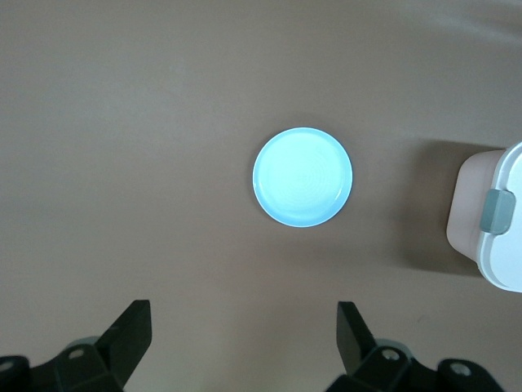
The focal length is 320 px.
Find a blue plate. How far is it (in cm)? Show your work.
Position in the image: (303, 177)
Endpoints: (252, 177), (352, 177)
Apparent size = 352 - 252 = 100 px
Real size ~ 18.7 cm
Depth = focal length * real size / apparent size = 320 * 18.7 / 100 = 59.8 cm
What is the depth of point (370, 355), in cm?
10.8
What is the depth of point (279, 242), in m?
0.622
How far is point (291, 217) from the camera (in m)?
0.606
